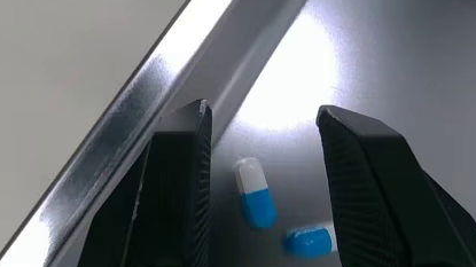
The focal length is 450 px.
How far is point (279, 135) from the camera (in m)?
0.14
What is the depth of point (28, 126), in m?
0.13
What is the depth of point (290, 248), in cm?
13.2
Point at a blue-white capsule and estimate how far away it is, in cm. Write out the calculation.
Pixel: (258, 206)
Edges: (246, 158), (263, 227)
Size in pixels = √((263 - 246)² + (227 - 158)²) = 71 px
Physical size ≈ 2.1 cm
Depth = focal length × physical size / size in pixels = 450 × 2.1 / 71 = 13.3 cm
